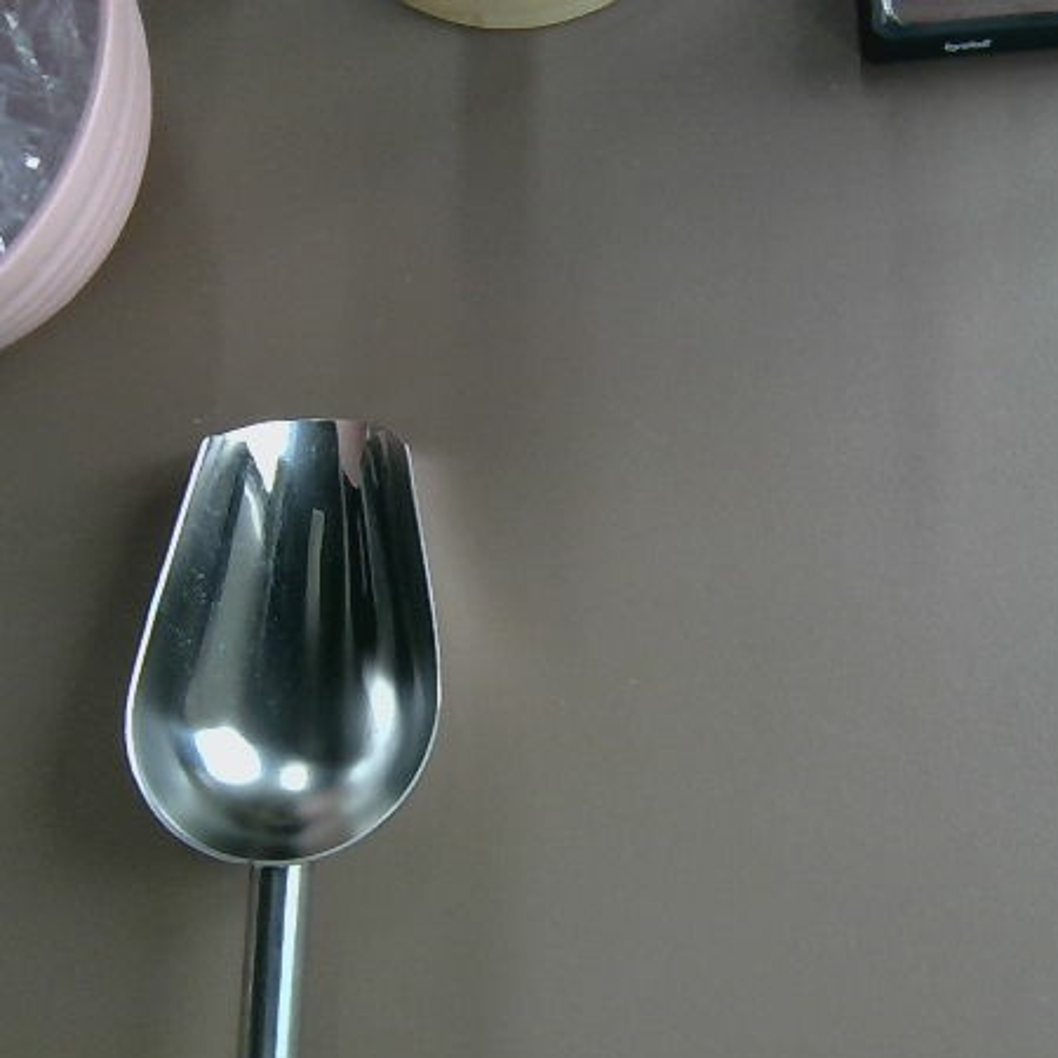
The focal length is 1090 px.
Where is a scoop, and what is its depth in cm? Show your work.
Position in the image: (285, 680)
Edges: (127, 730), (400, 799)
Apparent size = sqrt((400 - 127)**2 + (799 - 730)**2) = 282 px
Real size ~ 8.7 cm
Distance from the camera = focal length * real size / apparent size = 1090 * 8.7 / 282 = 33.6 cm
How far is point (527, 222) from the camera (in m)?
0.380
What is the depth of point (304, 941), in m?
0.351
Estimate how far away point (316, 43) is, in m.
0.386
